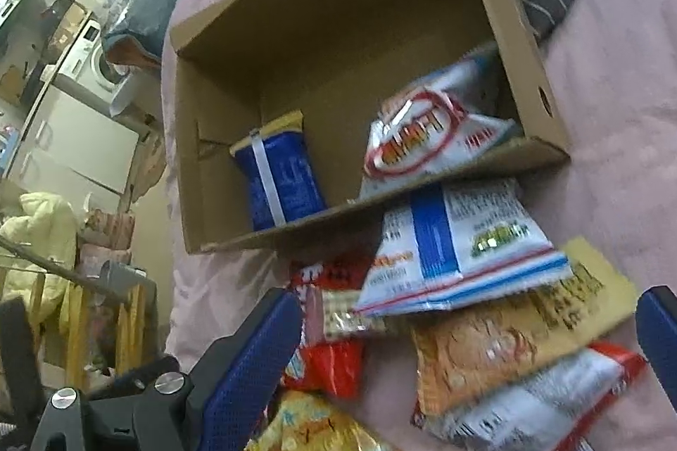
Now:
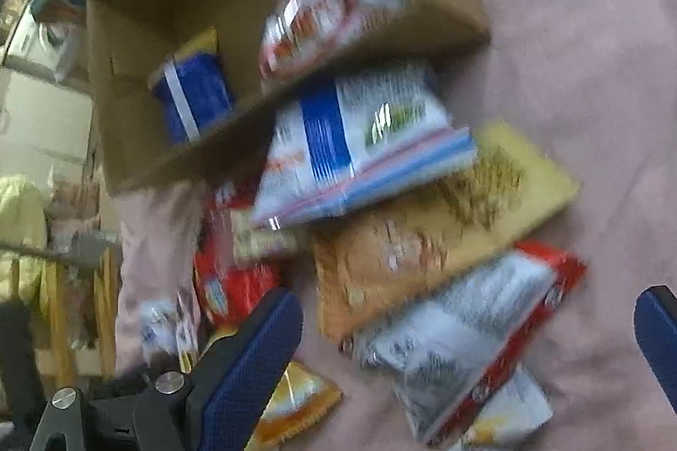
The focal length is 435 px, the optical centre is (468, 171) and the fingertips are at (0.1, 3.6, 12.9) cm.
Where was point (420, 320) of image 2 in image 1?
[508, 401]
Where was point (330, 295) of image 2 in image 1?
[428, 376]
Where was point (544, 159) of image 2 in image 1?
[618, 275]
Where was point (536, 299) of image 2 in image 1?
[606, 388]
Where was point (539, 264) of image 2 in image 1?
[609, 360]
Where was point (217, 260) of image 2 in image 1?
[304, 333]
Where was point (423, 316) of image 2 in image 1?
[510, 398]
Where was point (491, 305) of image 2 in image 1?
[570, 391]
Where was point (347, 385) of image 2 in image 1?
out of view
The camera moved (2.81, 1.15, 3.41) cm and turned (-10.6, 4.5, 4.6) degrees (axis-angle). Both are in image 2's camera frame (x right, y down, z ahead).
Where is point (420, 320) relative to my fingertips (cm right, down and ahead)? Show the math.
Match in image 1: (508, 401)
Lens distortion: too large to triangulate
Estimated depth ≈ 15.3 cm
Right of the camera ≈ -1.7 cm
Down from the camera ≈ 5.5 cm
From the fingertips = (right, down, depth) - fingertips = (-1.7, 5.5, 15.3) - (0.1, 3.6, 12.9) = (-1.8, 1.9, 2.4) cm
Between the fingers? no
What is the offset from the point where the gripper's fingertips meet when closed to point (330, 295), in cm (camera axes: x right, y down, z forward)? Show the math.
Match in image 1: (428, 376)
Lens distortion: too large to triangulate
Estimated depth ≈ 16.1 cm
Right of the camera ≈ -5.4 cm
Down from the camera ≈ 4.9 cm
From the fingertips = (right, down, depth) - fingertips = (-5.4, 4.9, 16.1) - (0.1, 3.6, 12.9) = (-5.5, 1.3, 3.2) cm
Between the fingers? no
